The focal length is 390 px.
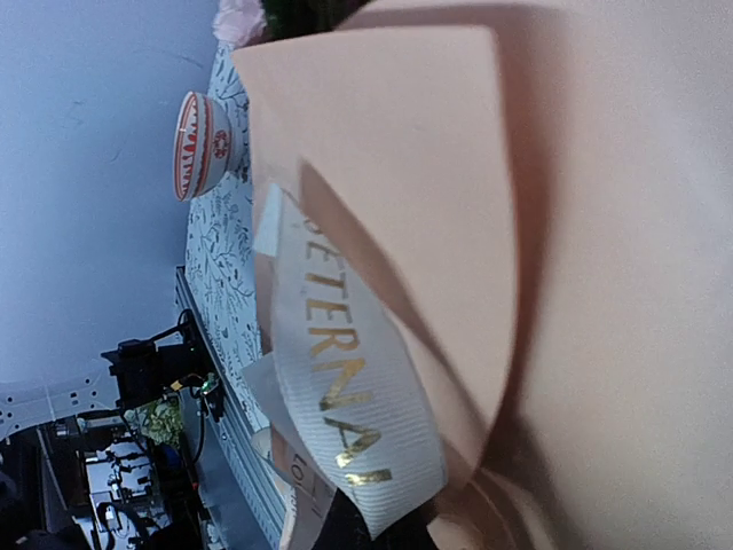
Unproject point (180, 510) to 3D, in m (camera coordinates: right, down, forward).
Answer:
(-1.559, 1.963, 2.564)

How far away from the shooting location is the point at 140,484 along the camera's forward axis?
2759 millimetres

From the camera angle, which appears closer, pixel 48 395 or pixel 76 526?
pixel 48 395

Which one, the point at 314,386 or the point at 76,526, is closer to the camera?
the point at 314,386

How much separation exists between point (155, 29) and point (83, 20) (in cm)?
11.9

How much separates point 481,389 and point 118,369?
503 millimetres

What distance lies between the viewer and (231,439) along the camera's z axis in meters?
0.469

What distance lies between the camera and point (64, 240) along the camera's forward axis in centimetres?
52.9

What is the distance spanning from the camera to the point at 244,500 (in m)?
0.461

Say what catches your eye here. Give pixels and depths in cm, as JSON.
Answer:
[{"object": "red-and-white dish", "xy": [197, 144], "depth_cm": 31.5}]

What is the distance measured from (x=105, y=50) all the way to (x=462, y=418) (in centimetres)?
65.6

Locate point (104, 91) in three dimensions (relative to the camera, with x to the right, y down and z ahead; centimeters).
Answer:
(-40.7, -28.0, 46.2)

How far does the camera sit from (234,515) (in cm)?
52.9

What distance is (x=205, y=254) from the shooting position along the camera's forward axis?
501 millimetres

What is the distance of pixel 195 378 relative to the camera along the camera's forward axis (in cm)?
51.5

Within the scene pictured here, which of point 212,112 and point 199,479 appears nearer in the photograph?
point 212,112

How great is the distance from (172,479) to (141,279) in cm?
305.5

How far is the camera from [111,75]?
455mm
